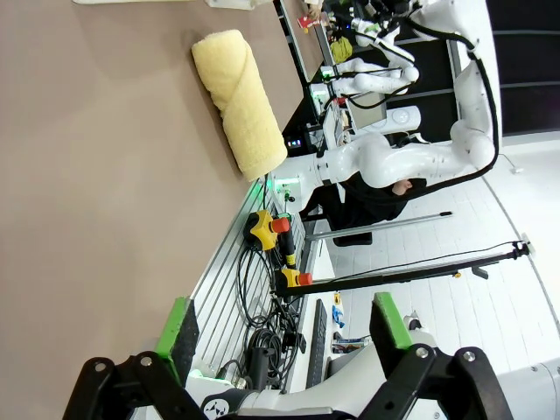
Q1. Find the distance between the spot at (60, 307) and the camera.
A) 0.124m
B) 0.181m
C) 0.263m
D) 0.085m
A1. B

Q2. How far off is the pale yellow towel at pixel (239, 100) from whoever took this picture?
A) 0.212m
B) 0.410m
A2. B

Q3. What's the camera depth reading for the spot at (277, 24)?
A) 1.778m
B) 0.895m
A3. B

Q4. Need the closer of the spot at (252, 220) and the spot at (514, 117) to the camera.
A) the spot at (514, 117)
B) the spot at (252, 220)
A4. B

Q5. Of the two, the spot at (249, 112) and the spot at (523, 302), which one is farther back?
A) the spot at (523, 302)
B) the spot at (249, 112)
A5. A

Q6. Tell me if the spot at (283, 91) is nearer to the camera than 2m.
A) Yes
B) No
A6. A

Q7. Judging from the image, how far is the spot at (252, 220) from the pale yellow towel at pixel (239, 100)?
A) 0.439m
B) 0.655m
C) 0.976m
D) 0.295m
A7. A

